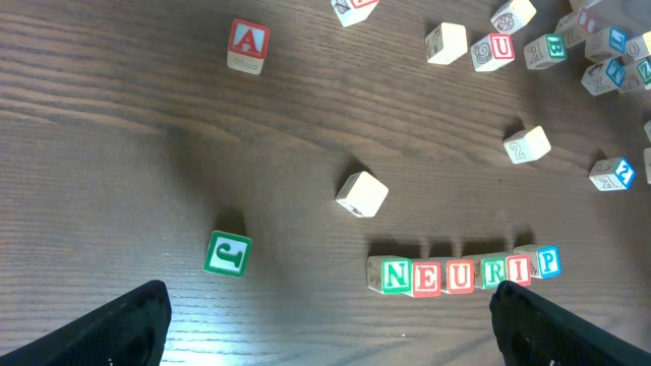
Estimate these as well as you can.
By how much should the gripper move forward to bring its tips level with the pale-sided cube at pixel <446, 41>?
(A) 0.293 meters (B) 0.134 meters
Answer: A
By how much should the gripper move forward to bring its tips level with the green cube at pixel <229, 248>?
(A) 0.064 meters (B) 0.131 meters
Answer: B
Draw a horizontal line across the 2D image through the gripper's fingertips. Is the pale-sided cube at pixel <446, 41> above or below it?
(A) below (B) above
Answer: B
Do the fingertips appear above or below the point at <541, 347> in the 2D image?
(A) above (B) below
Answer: A
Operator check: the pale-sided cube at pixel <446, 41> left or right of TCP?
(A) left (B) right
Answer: B
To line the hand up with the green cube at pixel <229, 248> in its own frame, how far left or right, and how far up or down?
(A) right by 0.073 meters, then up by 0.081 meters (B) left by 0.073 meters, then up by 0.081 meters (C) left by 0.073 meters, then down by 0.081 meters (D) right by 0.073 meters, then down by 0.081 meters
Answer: C
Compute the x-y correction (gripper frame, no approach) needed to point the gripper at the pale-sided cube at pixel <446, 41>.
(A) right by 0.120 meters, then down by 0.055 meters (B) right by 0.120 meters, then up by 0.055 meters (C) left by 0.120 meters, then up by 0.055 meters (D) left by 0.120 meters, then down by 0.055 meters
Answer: B
